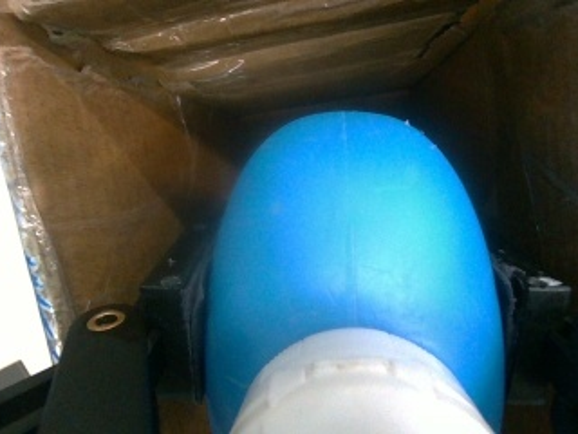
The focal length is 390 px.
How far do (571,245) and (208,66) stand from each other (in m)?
0.103

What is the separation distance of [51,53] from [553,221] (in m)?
0.102

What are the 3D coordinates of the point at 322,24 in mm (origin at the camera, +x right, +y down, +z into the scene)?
(8, -49, 99)

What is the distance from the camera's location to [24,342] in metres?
0.278

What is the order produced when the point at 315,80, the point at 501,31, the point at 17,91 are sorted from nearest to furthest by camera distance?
the point at 17,91 < the point at 501,31 < the point at 315,80

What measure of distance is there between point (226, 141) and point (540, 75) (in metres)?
0.120

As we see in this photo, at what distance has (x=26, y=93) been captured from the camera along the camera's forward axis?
0.223 ft

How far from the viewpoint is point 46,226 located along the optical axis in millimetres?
69

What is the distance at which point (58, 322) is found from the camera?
0.191 feet

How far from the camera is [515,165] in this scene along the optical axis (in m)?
0.089

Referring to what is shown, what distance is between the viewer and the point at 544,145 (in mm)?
82

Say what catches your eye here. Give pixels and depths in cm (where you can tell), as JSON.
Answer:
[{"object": "blue bottle", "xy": [351, 235]}, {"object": "box", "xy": [94, 181], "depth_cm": 8.3}]

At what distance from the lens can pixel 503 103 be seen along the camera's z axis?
97 millimetres

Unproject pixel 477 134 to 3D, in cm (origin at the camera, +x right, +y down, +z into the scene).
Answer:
(5.6, -2.4, 11.4)

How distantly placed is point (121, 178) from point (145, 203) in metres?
0.011

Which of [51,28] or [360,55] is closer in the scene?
[51,28]

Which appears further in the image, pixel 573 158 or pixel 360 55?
pixel 360 55

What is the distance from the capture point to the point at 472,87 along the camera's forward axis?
0.373ft
